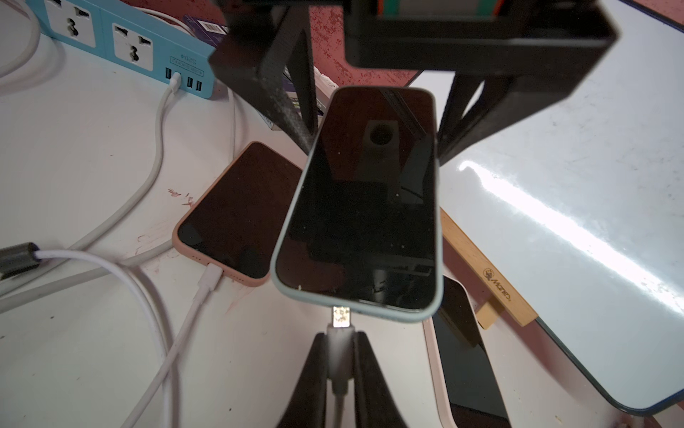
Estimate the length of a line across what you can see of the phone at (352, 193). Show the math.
Physical size ≈ 6.8 cm
Edge pixels: (298, 183), (437, 210)
Size in the image = √((437 − 298)² + (210 − 183)²) = 142 px
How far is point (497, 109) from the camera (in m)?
0.082
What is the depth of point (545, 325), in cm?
25.7
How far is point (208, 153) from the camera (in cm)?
24.0
